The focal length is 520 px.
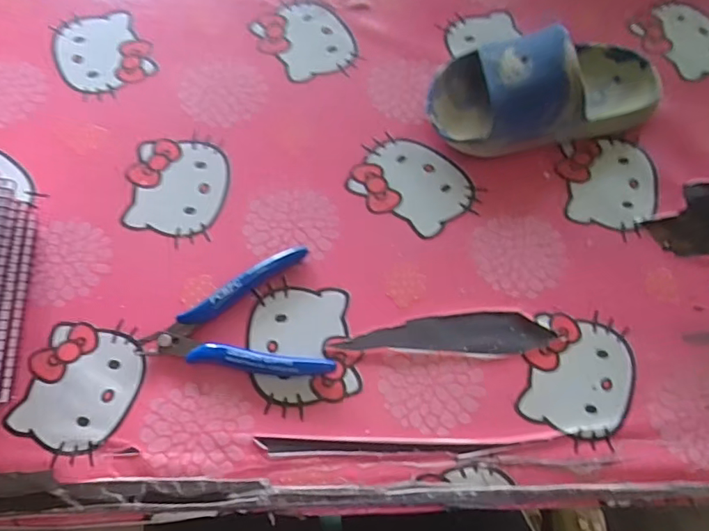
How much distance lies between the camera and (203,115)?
408 millimetres

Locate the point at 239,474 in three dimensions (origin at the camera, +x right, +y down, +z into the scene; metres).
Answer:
(-0.069, 0.126, 0.309)

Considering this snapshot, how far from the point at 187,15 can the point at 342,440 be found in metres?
0.365

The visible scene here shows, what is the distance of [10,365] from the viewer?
32.0cm

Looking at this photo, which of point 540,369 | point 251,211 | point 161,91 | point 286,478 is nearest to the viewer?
point 286,478

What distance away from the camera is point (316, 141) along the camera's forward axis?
0.404m

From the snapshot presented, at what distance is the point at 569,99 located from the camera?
0.367 metres

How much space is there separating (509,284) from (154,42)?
1.119 ft

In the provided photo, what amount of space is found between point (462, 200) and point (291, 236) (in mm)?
128

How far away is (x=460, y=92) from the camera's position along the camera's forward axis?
41.2cm

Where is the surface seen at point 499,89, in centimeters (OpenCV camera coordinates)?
(10.1, -12.3, 37.5)

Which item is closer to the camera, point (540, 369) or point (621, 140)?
point (540, 369)

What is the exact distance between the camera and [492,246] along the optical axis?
374 mm

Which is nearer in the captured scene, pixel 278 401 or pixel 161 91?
pixel 278 401

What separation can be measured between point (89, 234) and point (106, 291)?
1.85 inches

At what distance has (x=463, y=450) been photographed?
1.048ft

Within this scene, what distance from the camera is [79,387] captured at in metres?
0.325

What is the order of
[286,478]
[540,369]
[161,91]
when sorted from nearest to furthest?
[286,478] → [540,369] → [161,91]

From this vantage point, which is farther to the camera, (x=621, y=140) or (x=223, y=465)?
(x=621, y=140)

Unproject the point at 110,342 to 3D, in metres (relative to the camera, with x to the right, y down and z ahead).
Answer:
(-0.160, 0.051, 0.338)

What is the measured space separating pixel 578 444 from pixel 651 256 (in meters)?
0.148

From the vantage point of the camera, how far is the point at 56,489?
0.301 m

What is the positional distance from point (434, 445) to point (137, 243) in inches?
9.54
